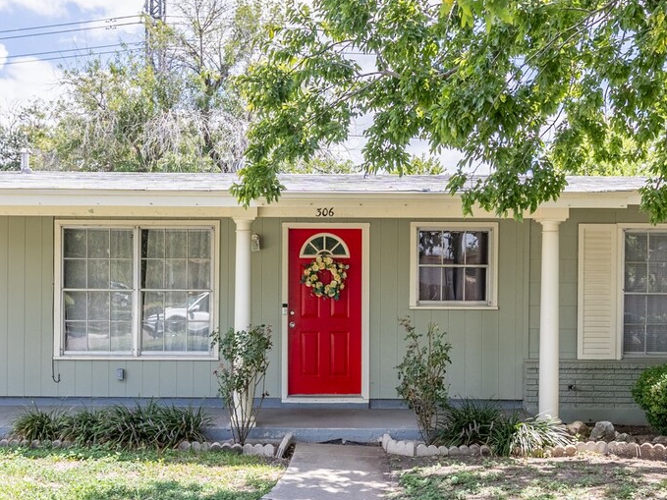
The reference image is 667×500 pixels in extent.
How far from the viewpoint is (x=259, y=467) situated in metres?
5.80

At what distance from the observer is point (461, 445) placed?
6.54m

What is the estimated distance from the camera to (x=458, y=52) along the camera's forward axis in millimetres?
5701

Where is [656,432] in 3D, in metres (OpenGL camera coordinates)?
(3.29, -1.91, -7.42)

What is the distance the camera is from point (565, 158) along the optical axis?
598cm

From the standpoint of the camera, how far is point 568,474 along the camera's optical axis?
575 cm

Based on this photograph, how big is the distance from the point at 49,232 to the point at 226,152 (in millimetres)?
10717

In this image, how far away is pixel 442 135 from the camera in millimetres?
5288

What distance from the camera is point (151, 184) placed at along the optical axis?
23.9 ft

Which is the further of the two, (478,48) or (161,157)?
(161,157)

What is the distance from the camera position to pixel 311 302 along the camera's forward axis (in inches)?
318

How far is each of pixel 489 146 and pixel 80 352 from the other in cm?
508

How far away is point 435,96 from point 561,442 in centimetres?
340

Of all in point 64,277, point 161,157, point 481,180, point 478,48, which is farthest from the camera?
point 161,157

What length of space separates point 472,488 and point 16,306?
5472mm

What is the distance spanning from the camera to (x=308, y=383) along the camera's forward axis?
804cm

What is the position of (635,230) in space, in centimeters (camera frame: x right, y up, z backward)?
(329, 19, -811)

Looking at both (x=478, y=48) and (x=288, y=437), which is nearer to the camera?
(x=478, y=48)

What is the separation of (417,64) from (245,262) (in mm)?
2630

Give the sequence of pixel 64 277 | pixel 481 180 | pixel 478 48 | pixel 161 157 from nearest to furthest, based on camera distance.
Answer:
pixel 478 48, pixel 481 180, pixel 64 277, pixel 161 157

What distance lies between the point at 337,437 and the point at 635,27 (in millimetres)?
4305

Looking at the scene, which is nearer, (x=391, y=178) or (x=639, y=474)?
(x=639, y=474)

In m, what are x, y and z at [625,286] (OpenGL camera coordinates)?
(3.21, -0.44, -8.13)
